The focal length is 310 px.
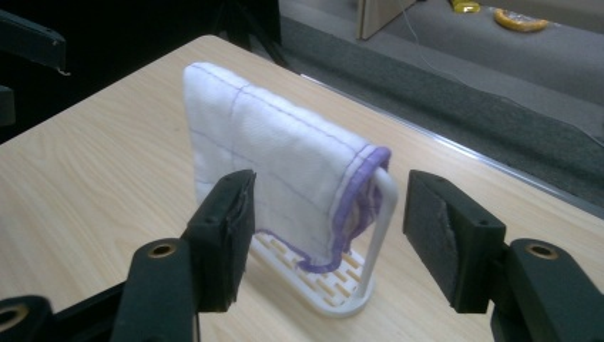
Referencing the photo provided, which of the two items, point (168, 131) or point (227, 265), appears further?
point (168, 131)

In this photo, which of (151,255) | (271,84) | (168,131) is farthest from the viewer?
(271,84)

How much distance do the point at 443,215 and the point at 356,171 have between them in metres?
0.065

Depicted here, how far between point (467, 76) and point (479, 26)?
490 millimetres

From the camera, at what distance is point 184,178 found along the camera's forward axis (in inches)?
15.67

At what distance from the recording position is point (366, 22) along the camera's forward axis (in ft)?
5.319

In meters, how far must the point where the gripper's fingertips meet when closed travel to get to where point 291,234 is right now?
0.116

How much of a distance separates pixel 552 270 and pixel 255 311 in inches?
10.96

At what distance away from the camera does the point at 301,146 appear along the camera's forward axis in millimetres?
159

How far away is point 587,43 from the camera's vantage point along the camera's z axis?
1570 mm

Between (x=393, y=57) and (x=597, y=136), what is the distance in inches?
35.36

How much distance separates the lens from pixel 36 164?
1.404 feet

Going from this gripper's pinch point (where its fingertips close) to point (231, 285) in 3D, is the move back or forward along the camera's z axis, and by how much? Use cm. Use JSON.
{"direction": "back", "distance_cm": 4.0}

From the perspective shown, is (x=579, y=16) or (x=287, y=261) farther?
(x=579, y=16)

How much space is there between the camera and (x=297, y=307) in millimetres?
296

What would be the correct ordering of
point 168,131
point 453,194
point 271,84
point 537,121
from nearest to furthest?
point 453,194 → point 168,131 → point 271,84 → point 537,121

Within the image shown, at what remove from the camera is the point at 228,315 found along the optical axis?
0.294 m

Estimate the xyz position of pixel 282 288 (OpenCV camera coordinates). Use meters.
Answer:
(-0.018, 0.117, 0.307)

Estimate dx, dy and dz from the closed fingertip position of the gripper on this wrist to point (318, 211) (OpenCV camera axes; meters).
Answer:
(0.001, 0.016, 0.063)

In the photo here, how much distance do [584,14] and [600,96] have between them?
45.2 cm

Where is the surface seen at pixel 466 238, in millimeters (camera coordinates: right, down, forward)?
(38, 16, 72)

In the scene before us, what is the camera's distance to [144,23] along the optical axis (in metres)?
1.175

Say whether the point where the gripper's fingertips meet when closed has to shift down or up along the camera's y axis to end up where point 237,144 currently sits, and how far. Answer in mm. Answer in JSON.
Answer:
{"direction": "up", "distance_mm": 23}

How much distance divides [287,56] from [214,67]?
5.163ft

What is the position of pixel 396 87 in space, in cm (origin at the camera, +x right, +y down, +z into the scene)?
(44.5, -38.8, 144.2)

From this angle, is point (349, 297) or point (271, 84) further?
point (271, 84)

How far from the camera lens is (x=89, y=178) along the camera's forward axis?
0.407m
